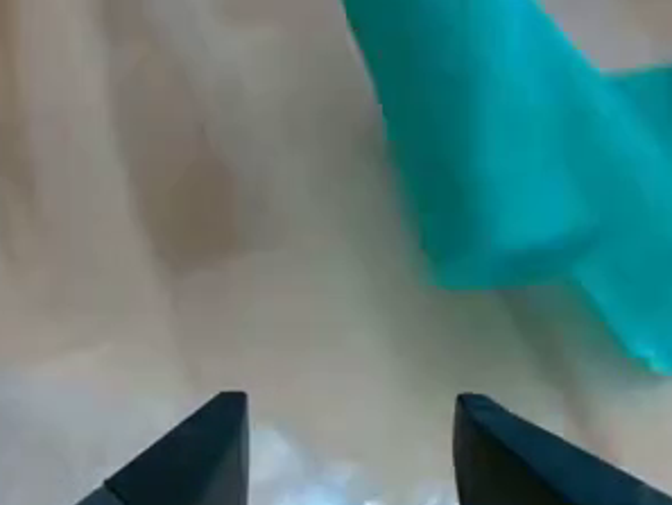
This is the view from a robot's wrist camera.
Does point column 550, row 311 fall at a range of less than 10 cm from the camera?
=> no
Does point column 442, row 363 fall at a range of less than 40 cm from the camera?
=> yes
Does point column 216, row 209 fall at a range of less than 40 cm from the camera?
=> yes
